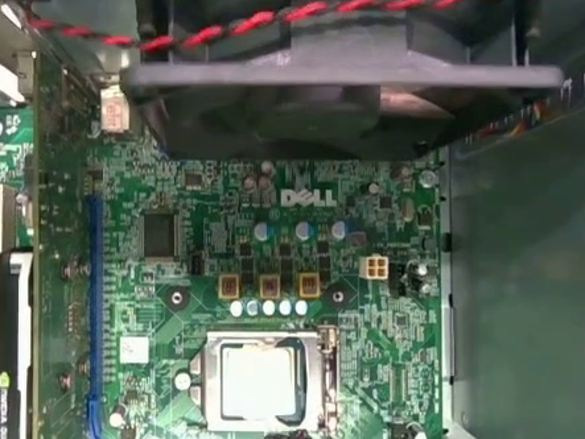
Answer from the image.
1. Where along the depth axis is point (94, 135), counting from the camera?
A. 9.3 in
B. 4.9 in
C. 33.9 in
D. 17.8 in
A. 9.3 in
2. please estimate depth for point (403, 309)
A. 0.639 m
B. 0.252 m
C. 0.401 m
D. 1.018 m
B. 0.252 m
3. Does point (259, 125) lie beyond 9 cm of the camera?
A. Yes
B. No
A. Yes
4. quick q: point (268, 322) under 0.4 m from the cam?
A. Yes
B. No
A. Yes
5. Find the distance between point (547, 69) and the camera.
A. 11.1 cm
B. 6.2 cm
A. 11.1 cm
